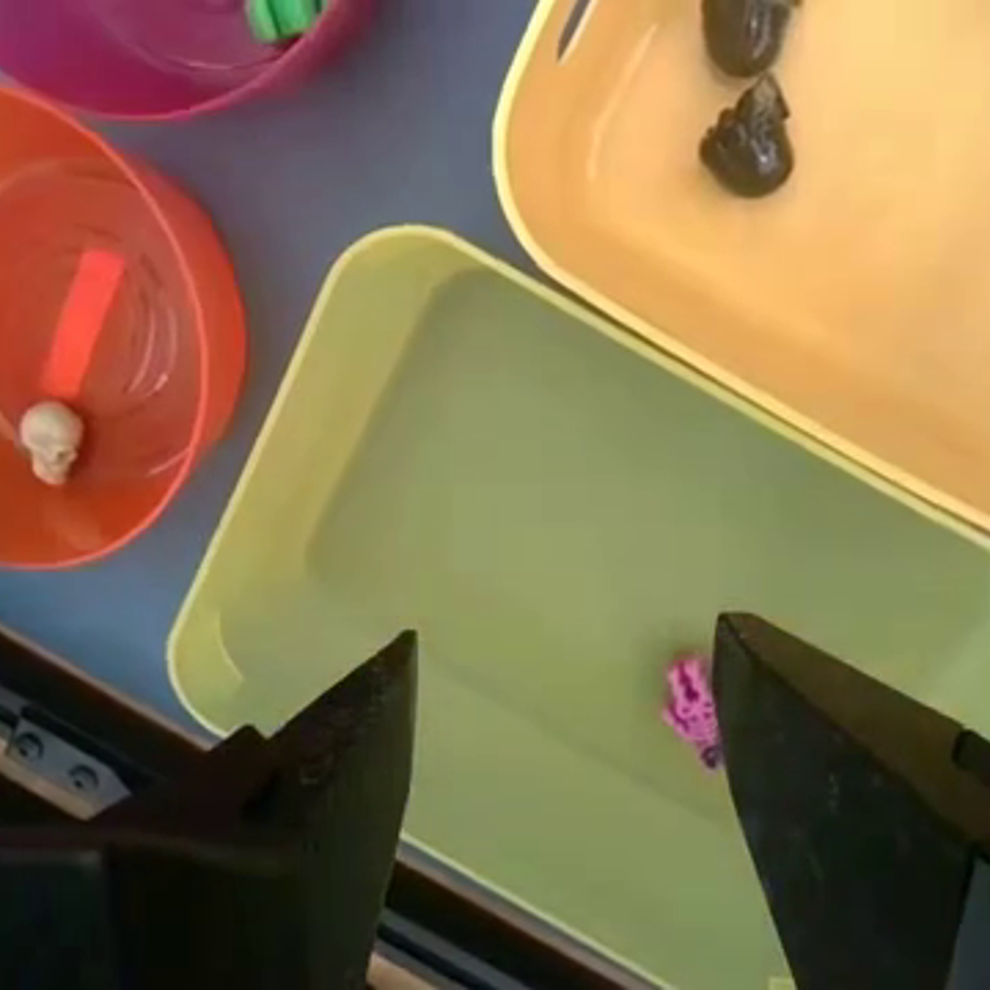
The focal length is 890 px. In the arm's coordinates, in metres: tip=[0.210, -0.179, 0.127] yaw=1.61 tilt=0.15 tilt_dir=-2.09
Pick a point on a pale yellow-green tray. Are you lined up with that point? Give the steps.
Pale yellow-green tray: at (482, 413)
Spot straight below the gripper: (567, 440)
Offset right in the picture ≈ -0.023 m
Offset up in the picture ≈ 0.007 m
Picture right, in the arm's axes = (cos(yaw), sin(yaw)) = (cos(1.61), sin(1.61)) = (-0.039, 0.999)
Picture up, in the arm's axes = (-sin(yaw), cos(yaw)) = (-0.999, -0.039)
Move = offset right * picture right + offset up * picture up = -0.023 * (-0.039, 0.999) + 0.007 * (-0.999, -0.039) = (-0.006, -0.023) m
Target = tip + move = (0.210, -0.179) + (-0.006, -0.023) = (0.204, -0.202) m
Distance to move = sqrt((-0.006)^2 + (-0.023)^2) = 0.024 m
Lined up (within 0.02 m)? 0.024 >= 0.02, so no
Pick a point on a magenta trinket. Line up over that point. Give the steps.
Magenta trinket: at (691, 708)
Spot straight below the gripper: (567, 440)
Offset right in the picture ≈ 0.037 m
Offset up in the picture ≈ -0.074 m
Picture right, in the arm's axes = (cos(yaw), sin(yaw)) = (cos(1.61), sin(1.61)) = (-0.039, 0.999)
Picture up, in the arm's axes = (-sin(yaw), cos(yaw)) = (-0.999, -0.039)
Move = offset right * picture right + offset up * picture up = 0.037 * (-0.039, 0.999) + (-0.074) * (-0.999, -0.039) = (0.072, 0.040) m
Target = tip + move = (0.210, -0.179) + (0.072, 0.040) = (0.282, -0.139) m
Distance to move = sqrt(0.072^2 + 0.040^2) = 0.082 m
Lined up before the move (within 0.02 m)? 0.082 >= 0.02, so no
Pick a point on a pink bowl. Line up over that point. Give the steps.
Pink bowl: at (169, 42)
Spot straight below the gripper: (567, 440)
Offset right in the picture ≈ -0.104 m
Offset up in the picture ≈ 0.102 m
Picture right, in the arm's axes = (cos(yaw), sin(yaw)) = (cos(1.61), sin(1.61)) = (-0.039, 0.999)
Picture up, in the arm's axes = (-sin(yaw), cos(yaw)) = (-0.999, -0.039)
Move = offset right * picture right + offset up * picture up = -0.104 * (-0.039, 0.999) + 0.102 * (-0.999, -0.039) = (-0.098, -0.108) m
Target = tip + move = (0.210, -0.179) + (-0.098, -0.108) = (0.112, -0.287) m
Distance to move = sqrt((-0.098)^2 + (-0.108)^2) = 0.146 m
Lined up before the move (within 0.02 m)? 0.146 >= 0.02, so no
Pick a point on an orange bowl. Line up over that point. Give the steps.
Orange bowl: at (12, 314)
Spot straight below the gripper: (567, 440)
Offset right in the picture ≈ -0.164 m
Offset up in the picture ≈ 0.033 m
Picture right, in the arm's axes = (cos(yaw), sin(yaw)) = (cos(1.61), sin(1.61)) = (-0.039, 0.999)
Picture up, in the arm's axes = (-sin(yaw), cos(yaw)) = (-0.999, -0.039)
Move = offset right * picture right + offset up * picture up = -0.164 * (-0.039, 0.999) + 0.033 * (-0.999, -0.039) = (-0.027, -0.165) m
Target = tip + move = (0.210, -0.179) + (-0.027, -0.165) = (0.183, -0.344) m
Distance to move = sqrt((-0.027)^2 + (-0.165)^2) = 0.167 m
Lined up before the move (within 0.02 m)? 0.167 >= 0.02, so no
